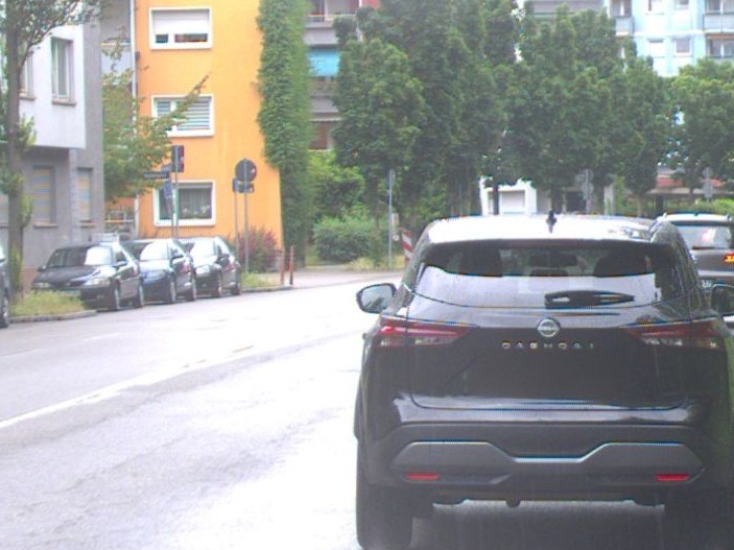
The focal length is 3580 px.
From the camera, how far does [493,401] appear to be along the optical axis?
15.8 meters

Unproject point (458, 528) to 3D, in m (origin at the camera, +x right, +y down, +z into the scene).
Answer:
(0.41, 1.12, 15.95)

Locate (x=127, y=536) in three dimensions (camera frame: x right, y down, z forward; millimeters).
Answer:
(-1180, 1287, 17785)

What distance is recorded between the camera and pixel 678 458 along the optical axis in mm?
15674

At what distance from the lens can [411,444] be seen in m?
15.8

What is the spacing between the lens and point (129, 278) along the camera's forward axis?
70855mm

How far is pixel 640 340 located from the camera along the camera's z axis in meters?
15.7

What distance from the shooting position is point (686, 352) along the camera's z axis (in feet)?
51.7

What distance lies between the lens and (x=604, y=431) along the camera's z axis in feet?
51.6

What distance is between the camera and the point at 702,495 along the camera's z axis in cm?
1577

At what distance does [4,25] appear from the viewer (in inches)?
3074

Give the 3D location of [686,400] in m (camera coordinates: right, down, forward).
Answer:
(1.41, 0.55, 15.74)
